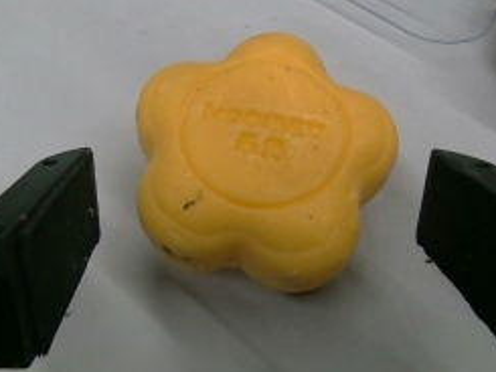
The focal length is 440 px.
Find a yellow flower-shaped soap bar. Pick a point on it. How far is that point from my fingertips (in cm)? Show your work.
Where the fingertips would meet: at (254, 183), depth ≈ 11.2 cm
Yellow flower-shaped soap bar: at (270, 142), depth ≈ 9.8 cm
Ahead = object depth - fingertip depth = 9.8 - 11.2 = -1.4 cm
Right of the fingertips ≈ 0.2 cm
Down from the fingertips ≈ -1.0 cm
Straight-line distance = sqrt(ahead^2 + right^2 + down^2) = sqrt((-1.4)^2 + 0.2^2 + (-1.0)^2) = 1.7 cm
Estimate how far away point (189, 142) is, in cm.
9.9
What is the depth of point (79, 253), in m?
0.09
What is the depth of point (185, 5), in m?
0.16
